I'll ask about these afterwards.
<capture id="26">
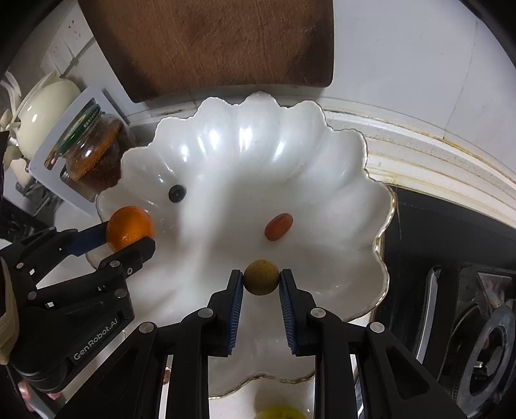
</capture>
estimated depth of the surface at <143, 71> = 15.6 cm.
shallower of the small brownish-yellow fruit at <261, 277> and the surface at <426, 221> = The small brownish-yellow fruit at <261, 277>.
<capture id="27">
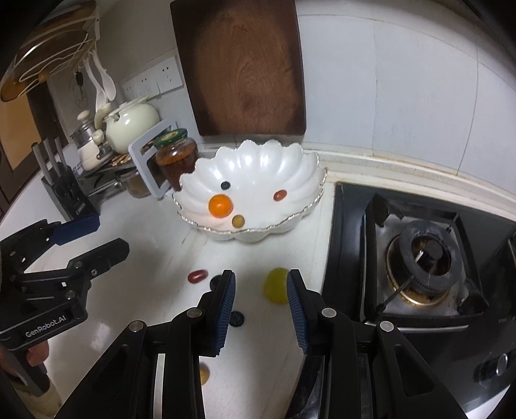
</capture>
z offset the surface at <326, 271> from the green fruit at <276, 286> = 4.0 cm.
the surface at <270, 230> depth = 27.1 cm.
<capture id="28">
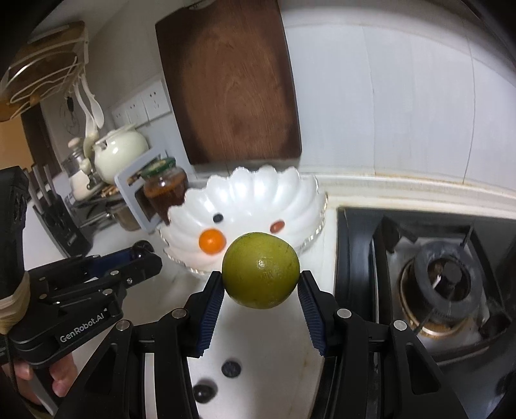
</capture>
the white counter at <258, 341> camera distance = 20.9 cm.
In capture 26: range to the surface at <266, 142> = 21.7 cm.
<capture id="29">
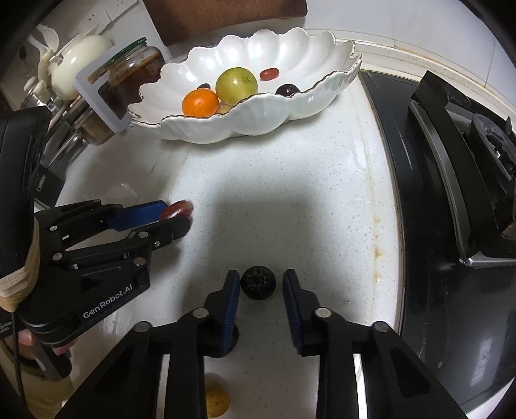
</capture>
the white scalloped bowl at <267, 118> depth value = 13.4 cm.
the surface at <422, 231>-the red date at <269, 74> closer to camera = The surface at <422, 231>.
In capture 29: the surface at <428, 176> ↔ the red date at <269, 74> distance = 23.2 cm.
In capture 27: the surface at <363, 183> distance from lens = 39.0 cm.
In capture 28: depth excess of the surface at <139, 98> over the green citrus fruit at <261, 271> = 27.7 cm.
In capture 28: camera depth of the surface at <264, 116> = 32.9 cm.
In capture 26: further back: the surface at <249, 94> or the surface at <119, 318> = The surface at <249, 94>.
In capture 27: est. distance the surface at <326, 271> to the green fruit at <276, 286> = 8.5 cm.
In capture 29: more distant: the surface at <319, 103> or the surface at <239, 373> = The surface at <319, 103>.
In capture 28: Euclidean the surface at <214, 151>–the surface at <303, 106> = 21.0 cm.
